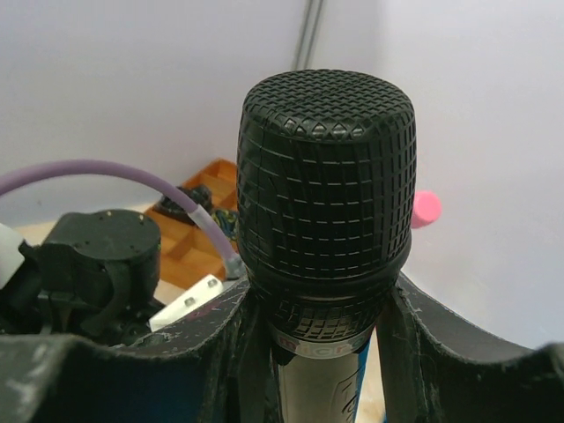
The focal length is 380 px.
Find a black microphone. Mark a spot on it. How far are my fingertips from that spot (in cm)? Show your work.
Where the fingertips would meet: at (327, 266), depth ~ 14.9 cm
Black microphone: at (325, 158), depth ~ 7.4 cm
Forward = object depth - fingertip depth = 7.4 - 14.9 = -7.5 cm
Right of the fingertips ~ 0.2 cm
Down from the fingertips ~ -3.1 cm
Total distance = sqrt(forward**2 + right**2 + down**2) = sqrt((-7.5)**2 + 0.2**2 + (-3.1)**2) = 8.1 cm
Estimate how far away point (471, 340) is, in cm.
7.2
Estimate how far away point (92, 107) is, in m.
0.63
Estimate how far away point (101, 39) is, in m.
0.58
